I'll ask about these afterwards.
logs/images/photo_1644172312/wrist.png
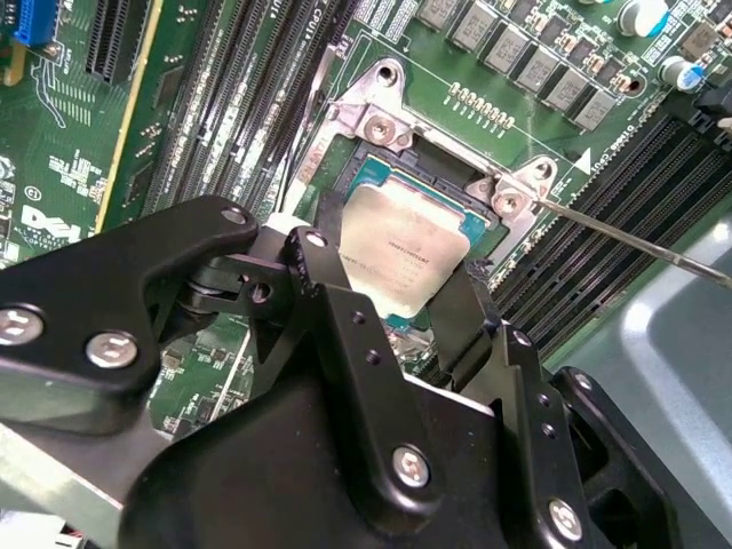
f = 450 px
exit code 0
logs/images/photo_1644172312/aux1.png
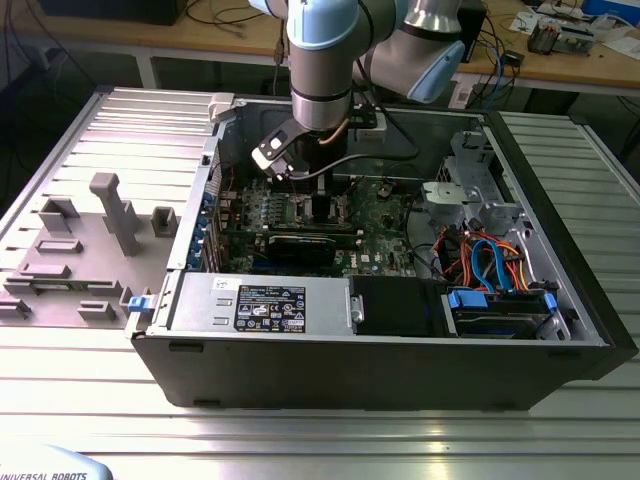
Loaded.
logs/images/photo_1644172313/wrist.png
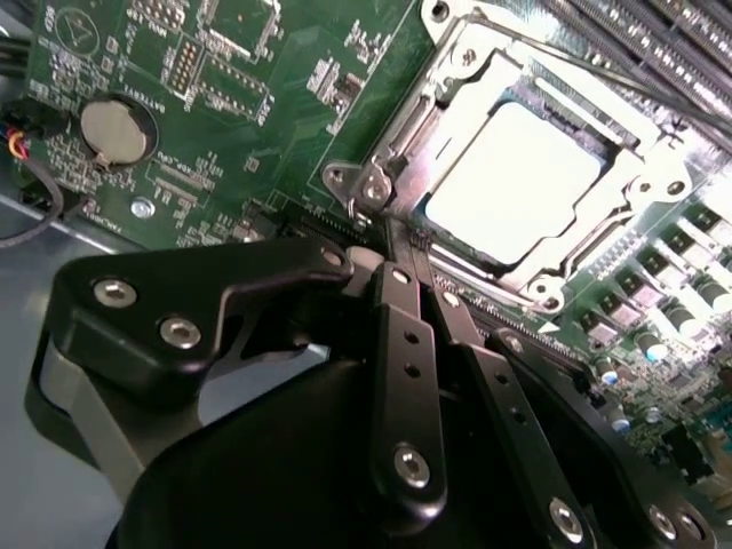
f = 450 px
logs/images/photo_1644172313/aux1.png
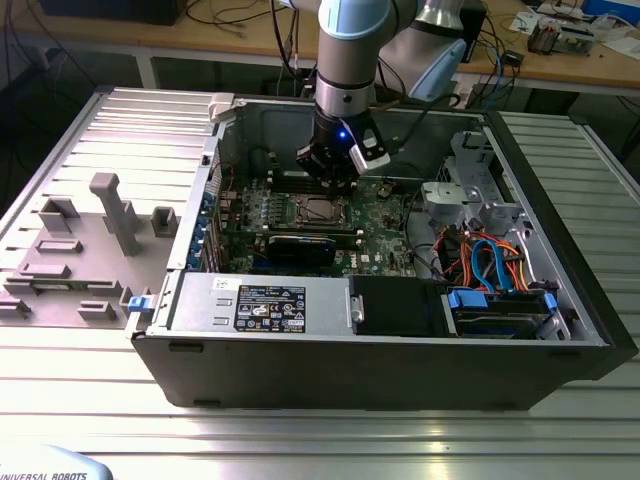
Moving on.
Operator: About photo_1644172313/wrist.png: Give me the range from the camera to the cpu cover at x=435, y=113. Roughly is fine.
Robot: about 5 inches
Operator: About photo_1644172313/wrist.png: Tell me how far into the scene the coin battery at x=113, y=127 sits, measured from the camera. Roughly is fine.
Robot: about 5 inches
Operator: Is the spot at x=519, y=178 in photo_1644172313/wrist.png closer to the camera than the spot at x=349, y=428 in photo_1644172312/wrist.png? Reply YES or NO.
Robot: NO
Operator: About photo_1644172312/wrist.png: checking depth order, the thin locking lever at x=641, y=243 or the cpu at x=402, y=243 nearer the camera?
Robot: the thin locking lever
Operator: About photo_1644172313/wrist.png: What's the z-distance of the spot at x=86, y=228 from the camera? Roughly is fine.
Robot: about 6 inches
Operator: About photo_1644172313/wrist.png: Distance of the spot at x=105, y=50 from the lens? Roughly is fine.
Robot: about 5 inches
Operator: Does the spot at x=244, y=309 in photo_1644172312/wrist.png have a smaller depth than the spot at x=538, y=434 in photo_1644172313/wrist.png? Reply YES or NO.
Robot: NO
